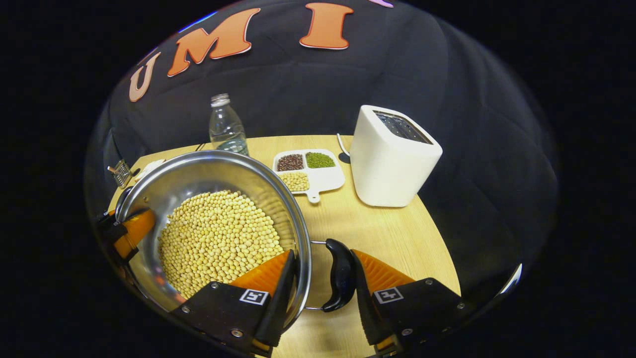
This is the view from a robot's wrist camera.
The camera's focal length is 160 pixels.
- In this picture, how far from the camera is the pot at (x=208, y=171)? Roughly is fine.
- around 19 cm
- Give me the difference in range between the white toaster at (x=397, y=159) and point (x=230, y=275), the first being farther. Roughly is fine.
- around 8 cm
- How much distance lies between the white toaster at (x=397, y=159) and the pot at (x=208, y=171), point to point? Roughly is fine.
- around 27 cm
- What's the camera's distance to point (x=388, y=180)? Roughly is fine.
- around 25 cm
